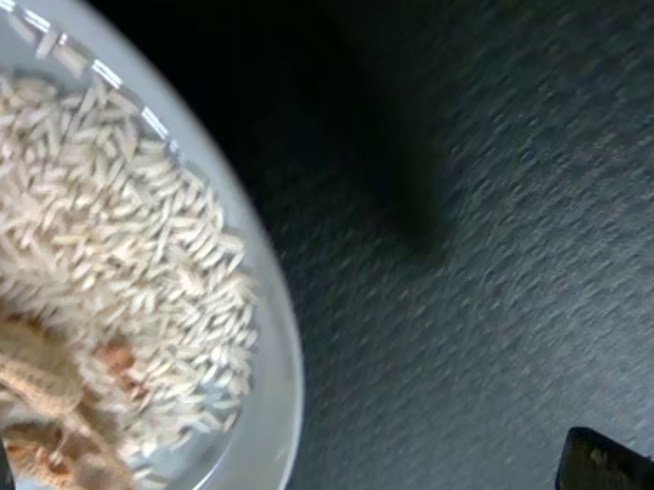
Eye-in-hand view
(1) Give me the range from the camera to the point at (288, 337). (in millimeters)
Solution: The point at (288, 337) appears at a camera distance of 112 millimeters.
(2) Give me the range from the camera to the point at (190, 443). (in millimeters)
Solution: The point at (190, 443) appears at a camera distance of 138 millimeters.
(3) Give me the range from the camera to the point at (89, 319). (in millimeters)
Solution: The point at (89, 319) appears at a camera distance of 120 millimeters.
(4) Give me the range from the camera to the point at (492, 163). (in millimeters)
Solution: The point at (492, 163) appears at a camera distance of 114 millimeters.
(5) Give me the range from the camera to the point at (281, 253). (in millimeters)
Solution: The point at (281, 253) appears at a camera distance of 123 millimeters.
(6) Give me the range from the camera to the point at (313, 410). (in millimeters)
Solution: The point at (313, 410) appears at a camera distance of 140 millimeters.
